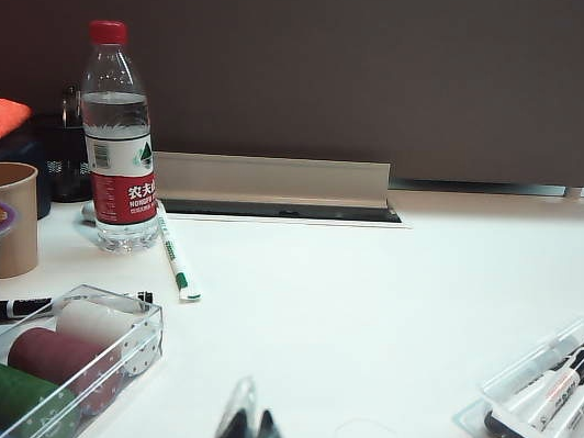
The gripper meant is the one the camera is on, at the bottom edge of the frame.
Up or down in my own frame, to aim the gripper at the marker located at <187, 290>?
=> Move down.
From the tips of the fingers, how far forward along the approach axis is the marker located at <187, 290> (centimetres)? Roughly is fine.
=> The marker located at <187, 290> is 31 cm ahead.
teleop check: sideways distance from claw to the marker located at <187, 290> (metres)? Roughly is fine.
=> Estimate: 0.10 m to the left.
